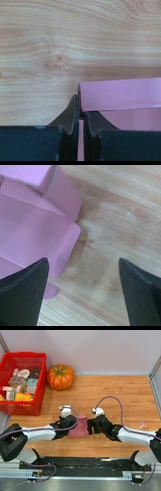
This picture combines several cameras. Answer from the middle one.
Relative to the gripper, the paper box at (22, 230) is on the left.
Measured from the camera, the paper box at (22, 230) is 7.6 in away.
